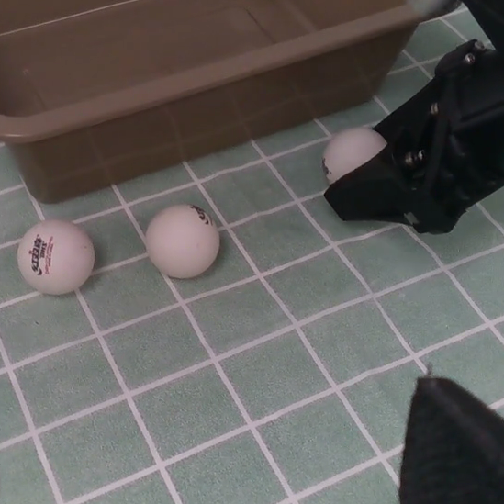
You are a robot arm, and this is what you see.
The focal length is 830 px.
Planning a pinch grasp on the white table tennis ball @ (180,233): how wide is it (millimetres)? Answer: 39
